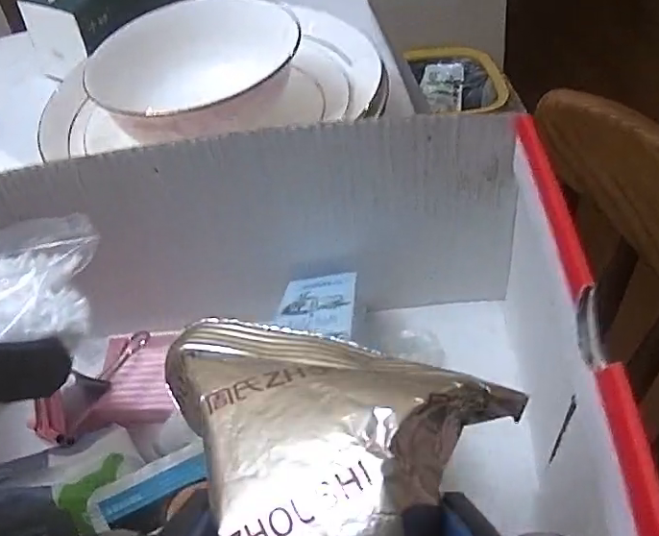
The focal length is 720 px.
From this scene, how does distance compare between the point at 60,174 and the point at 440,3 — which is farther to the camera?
the point at 440,3

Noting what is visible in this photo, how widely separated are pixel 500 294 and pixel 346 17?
1.007 feet

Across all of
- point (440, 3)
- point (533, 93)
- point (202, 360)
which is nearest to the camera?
point (202, 360)

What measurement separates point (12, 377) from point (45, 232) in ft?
0.172

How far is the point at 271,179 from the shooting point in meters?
0.282

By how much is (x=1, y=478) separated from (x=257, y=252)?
14.2 cm

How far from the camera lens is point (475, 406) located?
0.142 meters

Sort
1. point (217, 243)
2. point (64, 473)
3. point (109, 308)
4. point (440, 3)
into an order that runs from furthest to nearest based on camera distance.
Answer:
point (440, 3)
point (109, 308)
point (217, 243)
point (64, 473)

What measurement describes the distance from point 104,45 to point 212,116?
0.100 meters

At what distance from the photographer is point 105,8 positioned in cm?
47.4

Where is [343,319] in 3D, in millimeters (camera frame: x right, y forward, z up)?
(5, 254, -18)

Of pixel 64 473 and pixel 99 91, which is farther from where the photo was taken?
pixel 99 91

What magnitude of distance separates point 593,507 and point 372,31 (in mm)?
420

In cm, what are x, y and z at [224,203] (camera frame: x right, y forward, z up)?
(-4.3, 29.0, 2.7)

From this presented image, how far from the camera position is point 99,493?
0.737 feet

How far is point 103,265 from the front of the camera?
12.22 inches

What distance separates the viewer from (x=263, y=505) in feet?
0.396

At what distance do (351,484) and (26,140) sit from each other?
0.445 m

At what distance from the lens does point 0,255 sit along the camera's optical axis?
21.1cm

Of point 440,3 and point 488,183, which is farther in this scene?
point 440,3

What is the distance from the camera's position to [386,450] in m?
0.122

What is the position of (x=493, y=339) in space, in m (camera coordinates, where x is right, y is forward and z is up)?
(0.075, 0.322, -0.032)

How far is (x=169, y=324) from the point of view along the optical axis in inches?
13.36
